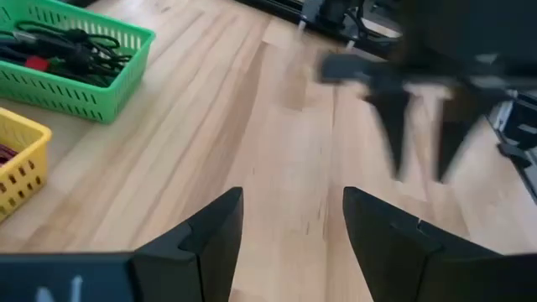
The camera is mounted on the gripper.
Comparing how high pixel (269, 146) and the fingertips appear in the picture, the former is higher.
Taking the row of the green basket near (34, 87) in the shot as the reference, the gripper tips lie below it.
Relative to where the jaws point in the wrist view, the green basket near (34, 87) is 2.9cm up.
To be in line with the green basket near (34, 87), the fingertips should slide 21.8cm to the left.
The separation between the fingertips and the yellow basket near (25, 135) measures 20.9cm.
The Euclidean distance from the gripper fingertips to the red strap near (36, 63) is 27.4cm.
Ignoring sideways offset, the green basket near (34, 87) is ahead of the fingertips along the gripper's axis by 14.4cm.
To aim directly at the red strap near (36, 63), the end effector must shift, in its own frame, up.
